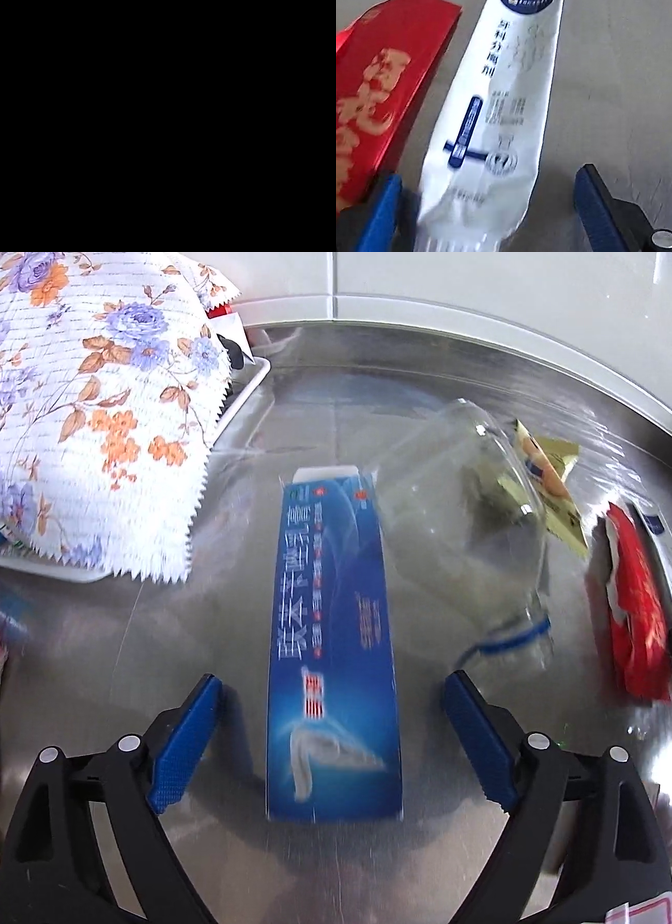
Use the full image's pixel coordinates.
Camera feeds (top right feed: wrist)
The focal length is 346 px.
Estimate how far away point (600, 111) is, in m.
0.142
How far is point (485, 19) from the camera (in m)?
0.166
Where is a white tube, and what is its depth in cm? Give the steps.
Pixel: (493, 121)
Edges: (440, 113), (542, 142)
Span in the image = √((542 - 440)² + (142 - 113)²) = 106 px
Physical span ≈ 4.1 cm
Distance from the camera = focal length × physical span / span in the image = 346 × 4.1 / 106 = 13.4 cm
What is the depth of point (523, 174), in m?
0.115
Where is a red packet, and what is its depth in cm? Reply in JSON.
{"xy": [350, 110], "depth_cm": 13.1}
